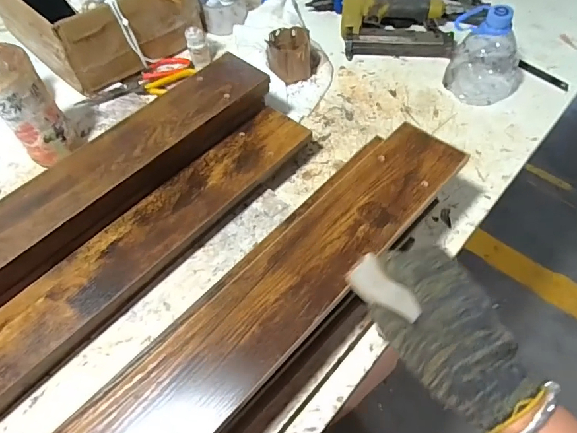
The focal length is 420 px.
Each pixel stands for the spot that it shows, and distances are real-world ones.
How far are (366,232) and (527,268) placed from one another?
127.2 centimetres

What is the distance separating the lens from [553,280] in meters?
1.38

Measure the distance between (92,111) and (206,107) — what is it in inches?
10.23

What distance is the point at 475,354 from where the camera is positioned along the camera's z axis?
30.2cm

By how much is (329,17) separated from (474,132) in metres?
0.38

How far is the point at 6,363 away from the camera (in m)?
0.42

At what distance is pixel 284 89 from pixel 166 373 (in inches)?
18.84

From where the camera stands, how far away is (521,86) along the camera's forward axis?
0.67m

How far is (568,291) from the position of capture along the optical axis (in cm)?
135.0

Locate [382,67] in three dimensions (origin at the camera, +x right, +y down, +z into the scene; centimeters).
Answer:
(16.1, -25.5, 71.6)

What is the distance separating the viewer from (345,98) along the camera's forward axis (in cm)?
67.7

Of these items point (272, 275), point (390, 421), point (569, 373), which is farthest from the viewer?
point (569, 373)

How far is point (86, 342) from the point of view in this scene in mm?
471

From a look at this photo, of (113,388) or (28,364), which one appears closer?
(113,388)

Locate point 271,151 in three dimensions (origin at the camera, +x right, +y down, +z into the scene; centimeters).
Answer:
(-2.3, -8.6, 55.4)

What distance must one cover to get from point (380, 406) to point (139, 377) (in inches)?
39.53

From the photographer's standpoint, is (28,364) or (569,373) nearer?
(28,364)

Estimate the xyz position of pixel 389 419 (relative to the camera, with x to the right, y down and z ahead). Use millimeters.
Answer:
(284, 569, 1173)

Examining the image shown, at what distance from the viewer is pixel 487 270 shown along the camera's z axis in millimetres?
1432

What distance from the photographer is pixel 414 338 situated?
1.062ft

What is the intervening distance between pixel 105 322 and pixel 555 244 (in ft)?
5.67

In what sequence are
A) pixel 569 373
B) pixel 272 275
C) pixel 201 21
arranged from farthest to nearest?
pixel 569 373 → pixel 201 21 → pixel 272 275
